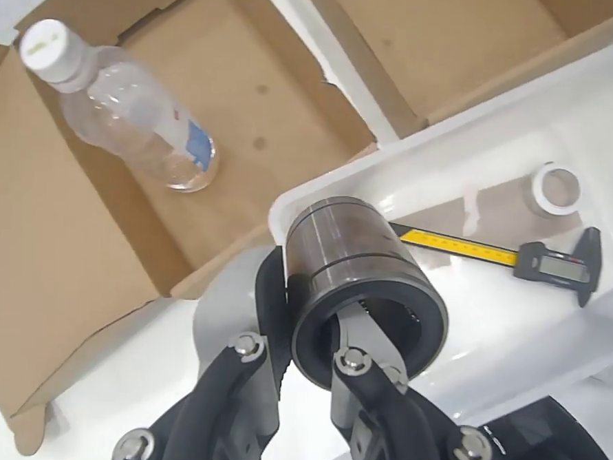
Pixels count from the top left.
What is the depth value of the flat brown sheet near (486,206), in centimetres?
30.9cm.

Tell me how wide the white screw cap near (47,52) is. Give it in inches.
1.3in.

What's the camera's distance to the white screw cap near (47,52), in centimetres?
16.2cm.

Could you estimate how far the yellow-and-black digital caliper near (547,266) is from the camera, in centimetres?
28.5cm.

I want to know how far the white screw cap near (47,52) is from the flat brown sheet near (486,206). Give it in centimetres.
34.6cm.

